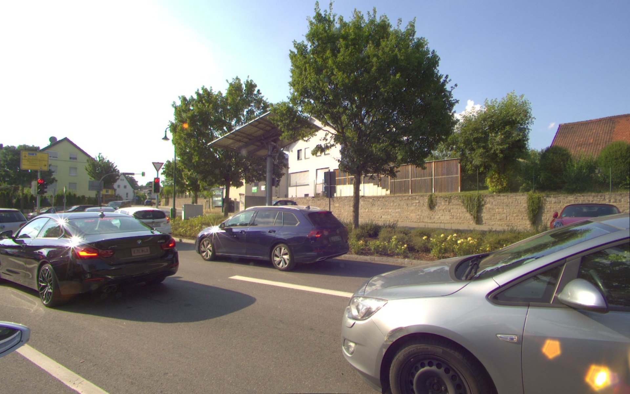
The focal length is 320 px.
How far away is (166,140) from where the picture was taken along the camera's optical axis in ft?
74.2

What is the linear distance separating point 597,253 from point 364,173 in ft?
39.2

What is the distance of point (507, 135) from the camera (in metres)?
20.2

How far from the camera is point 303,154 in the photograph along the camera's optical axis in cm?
4221

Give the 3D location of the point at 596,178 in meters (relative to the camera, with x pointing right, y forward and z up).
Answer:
(15.54, 17.83, 1.32)

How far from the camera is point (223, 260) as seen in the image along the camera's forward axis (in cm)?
886

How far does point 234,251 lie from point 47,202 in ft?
171

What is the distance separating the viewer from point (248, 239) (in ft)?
26.2

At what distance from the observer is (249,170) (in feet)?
69.2

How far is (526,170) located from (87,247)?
23.1m

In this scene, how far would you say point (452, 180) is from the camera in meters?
24.6

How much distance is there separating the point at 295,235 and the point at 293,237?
0.07 meters

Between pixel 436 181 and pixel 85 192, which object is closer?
pixel 436 181

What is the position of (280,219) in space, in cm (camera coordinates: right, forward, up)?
(-85, 771, -39)

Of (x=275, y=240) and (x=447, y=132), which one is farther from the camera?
(x=447, y=132)

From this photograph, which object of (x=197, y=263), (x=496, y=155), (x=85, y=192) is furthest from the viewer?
(x=85, y=192)

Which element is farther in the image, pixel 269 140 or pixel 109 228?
pixel 269 140

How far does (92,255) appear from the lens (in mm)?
4765

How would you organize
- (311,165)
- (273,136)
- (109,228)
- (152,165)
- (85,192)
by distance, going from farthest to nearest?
(85,192) → (311,165) → (152,165) → (273,136) → (109,228)

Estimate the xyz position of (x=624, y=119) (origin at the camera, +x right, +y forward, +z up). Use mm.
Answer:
(31710, 33025, 8198)

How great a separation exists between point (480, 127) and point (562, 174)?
5.20 metres

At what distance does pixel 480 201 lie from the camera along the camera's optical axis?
20.8m

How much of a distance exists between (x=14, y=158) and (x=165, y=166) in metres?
27.1
